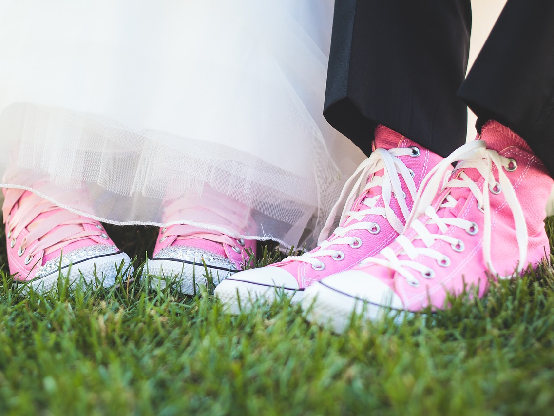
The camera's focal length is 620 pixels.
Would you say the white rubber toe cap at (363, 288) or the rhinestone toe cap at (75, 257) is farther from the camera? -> the rhinestone toe cap
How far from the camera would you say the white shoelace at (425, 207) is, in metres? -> About 0.675 m from the camera.
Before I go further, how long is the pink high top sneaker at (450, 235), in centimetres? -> Probably 26.8 cm.
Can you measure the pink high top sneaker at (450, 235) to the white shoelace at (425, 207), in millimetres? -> Best guess: 61 mm.
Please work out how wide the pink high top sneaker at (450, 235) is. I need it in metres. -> That'd be about 0.114 m.
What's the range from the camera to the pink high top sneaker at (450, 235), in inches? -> Depth: 24.5 in.
